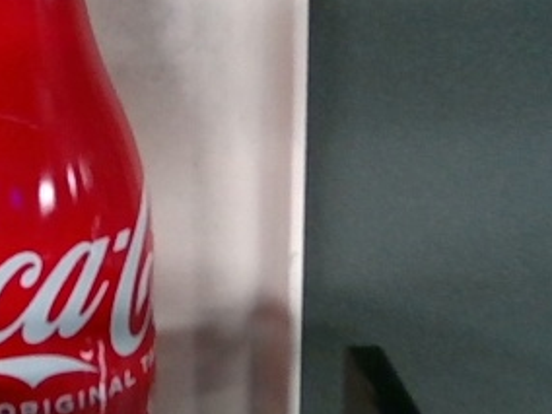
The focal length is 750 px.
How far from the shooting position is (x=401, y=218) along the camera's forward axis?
19.1 centimetres

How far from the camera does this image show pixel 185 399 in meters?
0.195

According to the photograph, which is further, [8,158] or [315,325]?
[315,325]

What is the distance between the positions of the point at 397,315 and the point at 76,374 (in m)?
0.091

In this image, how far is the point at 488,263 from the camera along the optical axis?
0.197 m

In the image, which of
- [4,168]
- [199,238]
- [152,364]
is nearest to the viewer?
[4,168]

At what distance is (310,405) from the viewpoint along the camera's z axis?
0.202 meters

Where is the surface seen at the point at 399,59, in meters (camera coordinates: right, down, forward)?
(0.029, -0.035, 0.179)

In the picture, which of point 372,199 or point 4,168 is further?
point 372,199

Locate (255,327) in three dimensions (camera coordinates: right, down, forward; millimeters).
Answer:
(-6, 29, 192)

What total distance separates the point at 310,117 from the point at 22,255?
3.21 inches

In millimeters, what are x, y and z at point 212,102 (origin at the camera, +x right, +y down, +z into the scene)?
(-15, -24, 174)

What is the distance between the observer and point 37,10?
12.4 cm

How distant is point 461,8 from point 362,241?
60 millimetres

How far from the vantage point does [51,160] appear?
0.409 feet

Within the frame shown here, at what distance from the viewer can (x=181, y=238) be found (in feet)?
0.598

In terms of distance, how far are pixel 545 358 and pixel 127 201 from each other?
12.3cm

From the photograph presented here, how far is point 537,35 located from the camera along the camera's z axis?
18.2 centimetres

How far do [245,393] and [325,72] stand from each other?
83mm

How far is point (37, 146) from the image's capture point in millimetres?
124

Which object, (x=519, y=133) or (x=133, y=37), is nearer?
(x=133, y=37)

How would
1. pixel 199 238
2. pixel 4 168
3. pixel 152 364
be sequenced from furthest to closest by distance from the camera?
pixel 199 238, pixel 152 364, pixel 4 168

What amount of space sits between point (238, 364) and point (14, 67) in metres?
0.101
